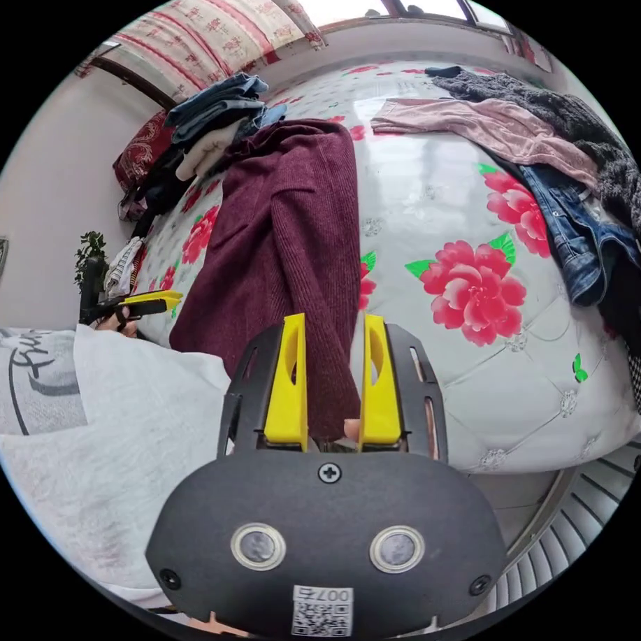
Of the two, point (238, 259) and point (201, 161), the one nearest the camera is point (238, 259).
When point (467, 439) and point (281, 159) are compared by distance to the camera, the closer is point (467, 439).
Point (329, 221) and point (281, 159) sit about 22 centimetres from each other.
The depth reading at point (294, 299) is 23 centimetres.
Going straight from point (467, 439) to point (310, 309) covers 22 centimetres.
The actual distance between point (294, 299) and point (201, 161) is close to 79 centimetres.
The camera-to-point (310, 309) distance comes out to 22 centimetres.
